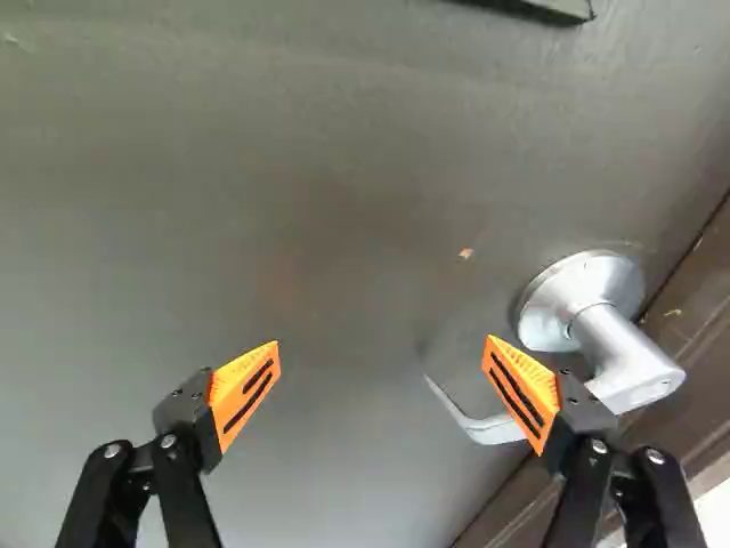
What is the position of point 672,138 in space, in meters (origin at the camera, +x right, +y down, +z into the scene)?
(0.157, -0.077, 0.136)

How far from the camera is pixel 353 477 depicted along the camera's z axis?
0.944 feet

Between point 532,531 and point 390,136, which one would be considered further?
point 532,531

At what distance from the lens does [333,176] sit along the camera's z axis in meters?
0.14

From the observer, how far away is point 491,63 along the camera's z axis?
11.8cm

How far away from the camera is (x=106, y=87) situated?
112 millimetres

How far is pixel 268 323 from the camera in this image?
17.9 centimetres

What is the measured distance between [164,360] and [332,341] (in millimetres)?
117

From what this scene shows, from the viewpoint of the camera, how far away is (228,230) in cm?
14.7

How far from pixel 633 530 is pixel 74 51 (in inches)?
10.98

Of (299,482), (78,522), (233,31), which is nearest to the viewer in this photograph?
(78,522)

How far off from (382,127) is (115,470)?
6.79 inches

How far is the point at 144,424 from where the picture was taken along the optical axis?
0.729 ft

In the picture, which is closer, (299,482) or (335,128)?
(335,128)

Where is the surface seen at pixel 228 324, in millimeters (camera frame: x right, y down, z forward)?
(-94, 26, 178)

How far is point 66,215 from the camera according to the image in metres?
0.14

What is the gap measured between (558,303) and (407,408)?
0.14m
